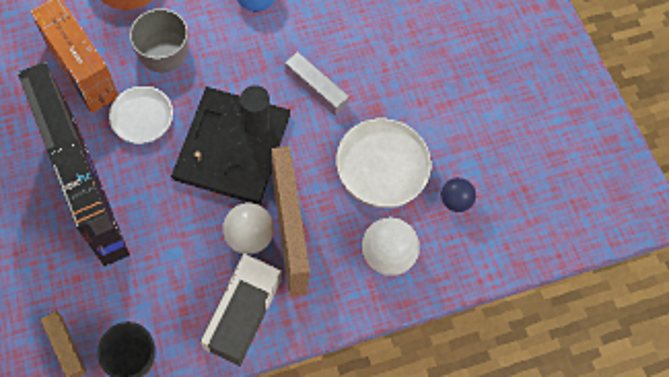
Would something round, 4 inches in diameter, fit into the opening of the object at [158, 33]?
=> No
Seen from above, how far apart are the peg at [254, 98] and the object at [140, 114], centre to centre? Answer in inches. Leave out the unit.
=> 6
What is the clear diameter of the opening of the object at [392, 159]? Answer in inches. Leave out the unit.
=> 4
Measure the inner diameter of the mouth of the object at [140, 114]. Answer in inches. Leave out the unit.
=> 3
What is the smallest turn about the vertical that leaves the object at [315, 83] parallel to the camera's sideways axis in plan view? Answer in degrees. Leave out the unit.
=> 44
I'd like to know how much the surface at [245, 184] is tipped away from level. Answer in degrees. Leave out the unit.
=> 7
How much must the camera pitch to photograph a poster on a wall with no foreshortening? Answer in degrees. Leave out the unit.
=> 69
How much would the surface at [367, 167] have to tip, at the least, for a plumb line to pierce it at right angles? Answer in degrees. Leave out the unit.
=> 0
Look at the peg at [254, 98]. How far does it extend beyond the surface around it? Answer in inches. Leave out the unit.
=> 3
